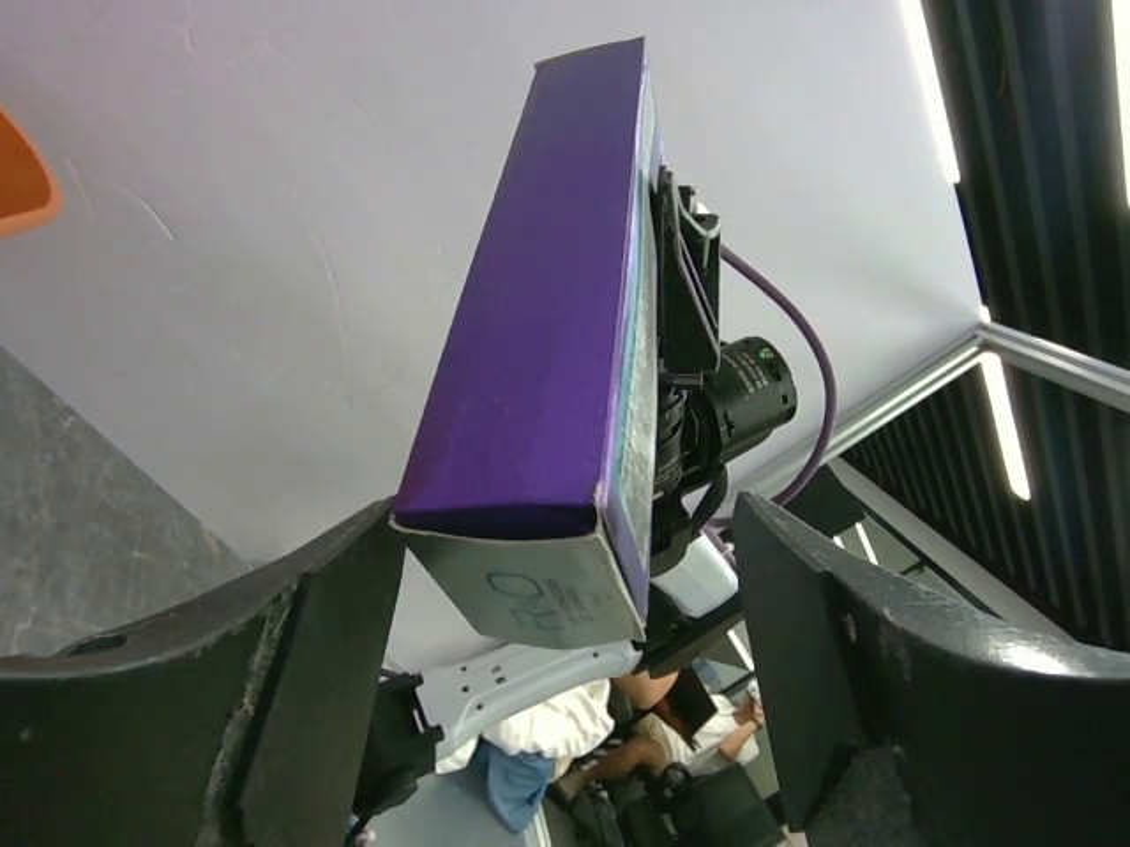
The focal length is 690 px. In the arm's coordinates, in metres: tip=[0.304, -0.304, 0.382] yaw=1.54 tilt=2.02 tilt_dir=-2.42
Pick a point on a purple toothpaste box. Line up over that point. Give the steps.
Purple toothpaste box: at (523, 502)
Where the gripper would land: (567, 512)
Gap right in the image ≈ -0.010 m
Gap up in the image ≈ -0.039 m
Image right, in the arm's axes = (cos(yaw), sin(yaw)) = (cos(1.54), sin(1.54)) = (0.031, 1.000)
Image up, in the arm's axes = (-sin(yaw), cos(yaw)) = (-1.000, 0.031)
Move = gap right · image right + gap up · image up = -0.010 · (0.031, 1.000) + (-0.039) · (-1.000, 0.031) = (0.039, -0.011) m
New position = tip + move = (0.304, -0.304) + (0.039, -0.011) = (0.343, -0.315) m
Length of the move = √(0.039² + (-0.011)²) = 0.041 m
Lined up to begin with (within 0.02 m)? 0.041 ≥ 0.02, so no
